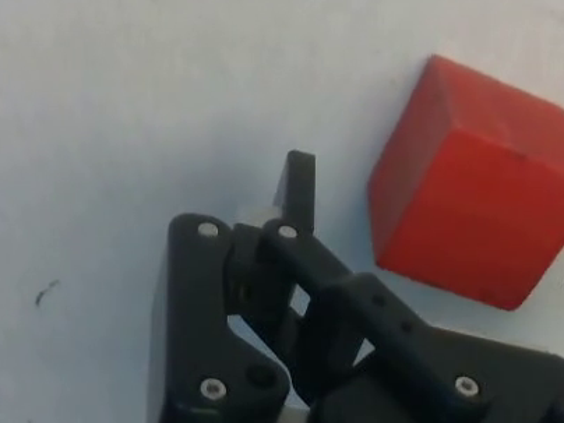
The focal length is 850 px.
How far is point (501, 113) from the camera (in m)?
0.241
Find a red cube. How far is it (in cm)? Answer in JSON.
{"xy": [485, 184], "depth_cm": 23.0}
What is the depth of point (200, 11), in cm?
25.1
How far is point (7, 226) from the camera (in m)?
0.295
